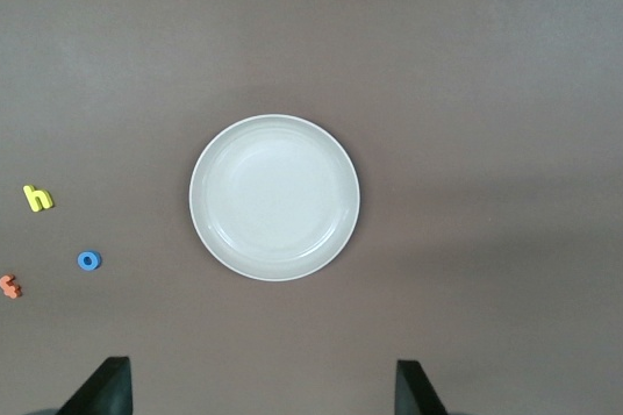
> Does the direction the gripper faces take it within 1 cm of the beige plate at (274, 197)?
No.
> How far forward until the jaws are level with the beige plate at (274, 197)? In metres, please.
0.38 m.
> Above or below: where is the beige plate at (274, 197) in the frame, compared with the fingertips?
Above.
